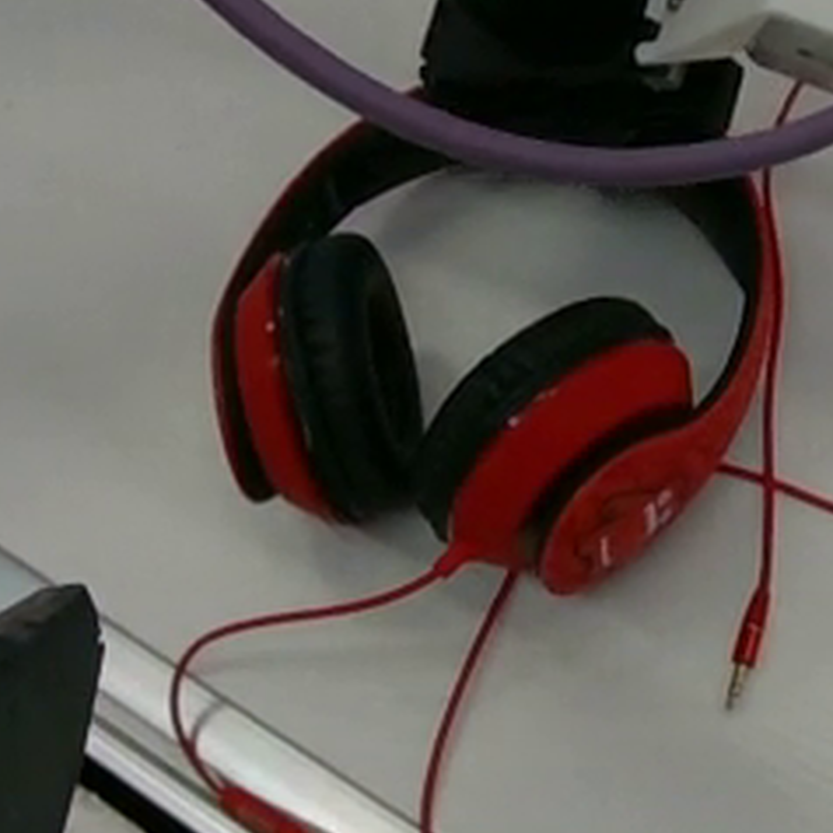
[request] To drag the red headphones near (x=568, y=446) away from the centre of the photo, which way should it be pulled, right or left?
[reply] right
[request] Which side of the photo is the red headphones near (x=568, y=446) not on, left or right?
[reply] left
